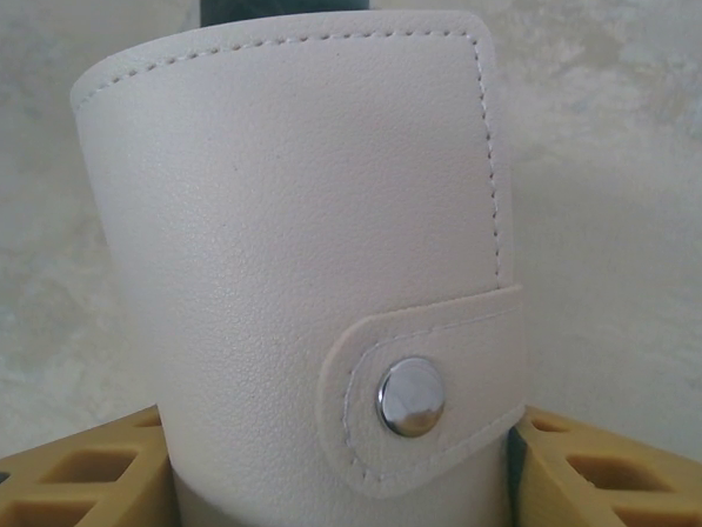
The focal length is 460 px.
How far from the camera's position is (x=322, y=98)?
60 millimetres

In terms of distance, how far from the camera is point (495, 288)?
0.225 ft

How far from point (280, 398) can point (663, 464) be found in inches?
2.25

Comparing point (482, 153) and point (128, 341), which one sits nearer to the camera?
point (482, 153)

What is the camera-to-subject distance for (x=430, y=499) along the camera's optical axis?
65 millimetres

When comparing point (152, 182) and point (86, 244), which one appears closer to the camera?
point (152, 182)

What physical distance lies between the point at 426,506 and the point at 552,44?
27.9cm

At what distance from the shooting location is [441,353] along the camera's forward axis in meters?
0.064

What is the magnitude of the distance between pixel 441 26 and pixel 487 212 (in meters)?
0.028

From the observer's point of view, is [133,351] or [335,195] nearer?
[335,195]

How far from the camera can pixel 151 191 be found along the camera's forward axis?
0.198 ft

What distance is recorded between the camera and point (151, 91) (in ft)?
0.195

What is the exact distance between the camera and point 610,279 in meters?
0.193

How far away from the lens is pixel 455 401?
6.5 centimetres

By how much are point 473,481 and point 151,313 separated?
0.173 feet

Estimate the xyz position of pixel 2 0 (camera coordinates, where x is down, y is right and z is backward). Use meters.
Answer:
(-0.233, -0.308, -0.405)

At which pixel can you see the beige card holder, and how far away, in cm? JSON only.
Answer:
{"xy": [295, 213], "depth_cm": 5.9}

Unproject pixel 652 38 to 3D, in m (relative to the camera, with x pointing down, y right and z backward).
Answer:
(-0.126, 0.168, -0.254)
